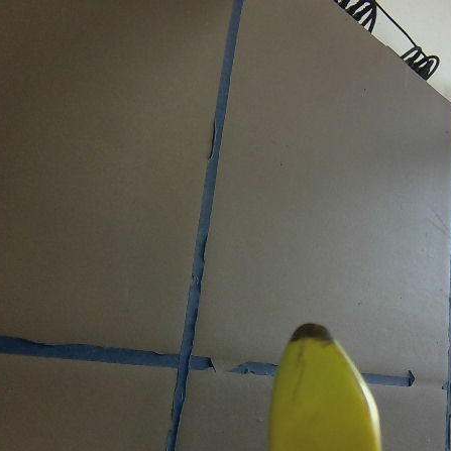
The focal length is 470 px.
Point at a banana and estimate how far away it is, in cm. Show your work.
Position in the image: (324, 419)
Opposite edges: (271, 404), (374, 404)
Apparent span = 374 - 271 = 103 px
Physical span ~ 2.9 cm
Distance from the camera = focal length * physical span / apparent span = 470 * 2.9 / 103 = 13.2 cm
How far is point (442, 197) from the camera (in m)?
0.64
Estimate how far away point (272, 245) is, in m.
0.42
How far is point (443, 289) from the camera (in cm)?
61.6
